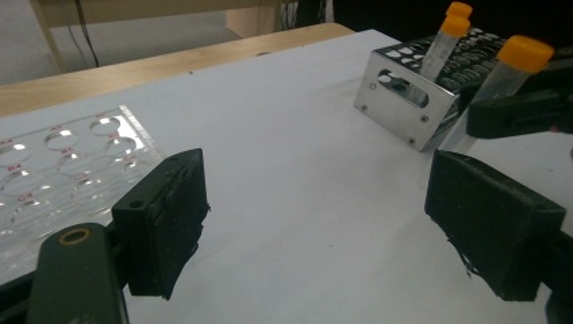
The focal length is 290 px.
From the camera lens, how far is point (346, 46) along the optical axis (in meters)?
0.508

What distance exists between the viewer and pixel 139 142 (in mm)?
177

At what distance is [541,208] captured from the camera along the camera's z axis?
2.46 inches

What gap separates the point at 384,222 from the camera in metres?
0.248

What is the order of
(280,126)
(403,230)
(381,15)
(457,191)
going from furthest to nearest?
(381,15), (280,126), (403,230), (457,191)

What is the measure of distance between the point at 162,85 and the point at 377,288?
0.313 meters

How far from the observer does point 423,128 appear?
309mm

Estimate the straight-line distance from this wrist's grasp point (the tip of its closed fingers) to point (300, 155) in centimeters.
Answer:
18.2

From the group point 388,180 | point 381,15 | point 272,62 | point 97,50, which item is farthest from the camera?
point 97,50

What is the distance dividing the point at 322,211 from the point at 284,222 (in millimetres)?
35

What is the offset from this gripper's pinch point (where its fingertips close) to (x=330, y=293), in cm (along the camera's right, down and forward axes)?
(2.0, 8.7, 8.7)

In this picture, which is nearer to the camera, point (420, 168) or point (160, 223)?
point (160, 223)

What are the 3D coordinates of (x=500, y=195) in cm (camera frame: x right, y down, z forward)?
(5.2, 0.8, 7.1)

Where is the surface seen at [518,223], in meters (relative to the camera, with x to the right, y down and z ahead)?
(0.052, 0.014, 0.066)

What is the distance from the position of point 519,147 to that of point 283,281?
0.341 m

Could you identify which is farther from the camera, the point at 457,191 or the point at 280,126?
the point at 280,126

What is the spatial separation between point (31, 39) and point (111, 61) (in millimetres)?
554

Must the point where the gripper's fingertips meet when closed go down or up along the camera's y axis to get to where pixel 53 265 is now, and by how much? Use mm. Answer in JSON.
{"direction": "down", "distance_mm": 17}

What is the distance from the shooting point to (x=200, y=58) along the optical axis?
0.452 meters

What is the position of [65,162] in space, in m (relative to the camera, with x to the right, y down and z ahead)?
(-0.121, 0.000, 0.160)

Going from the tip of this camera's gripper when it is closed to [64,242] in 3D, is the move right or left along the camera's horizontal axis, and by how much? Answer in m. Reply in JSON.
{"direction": "left", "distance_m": 0.056}

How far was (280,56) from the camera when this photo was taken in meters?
0.448

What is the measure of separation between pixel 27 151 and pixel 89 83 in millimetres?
252

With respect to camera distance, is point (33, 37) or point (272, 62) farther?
point (33, 37)

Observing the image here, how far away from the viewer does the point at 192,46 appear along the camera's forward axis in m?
1.939

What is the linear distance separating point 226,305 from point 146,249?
13.8cm

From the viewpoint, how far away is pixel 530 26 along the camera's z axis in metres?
0.819
